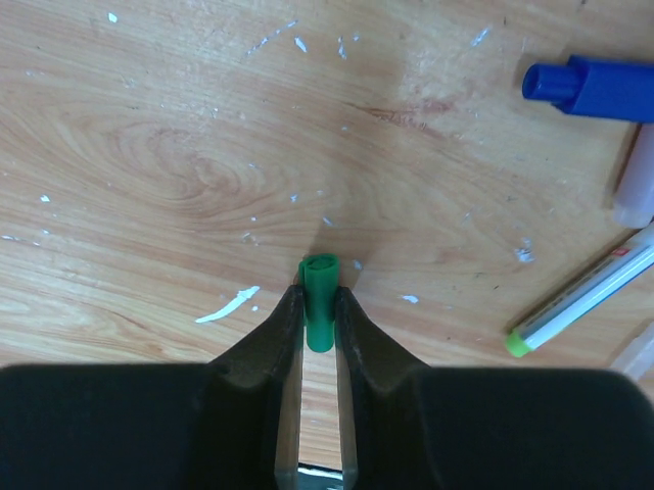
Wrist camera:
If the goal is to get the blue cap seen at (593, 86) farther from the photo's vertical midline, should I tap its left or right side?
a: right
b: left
b

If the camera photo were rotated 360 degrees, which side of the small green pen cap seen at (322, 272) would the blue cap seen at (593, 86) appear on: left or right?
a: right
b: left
a

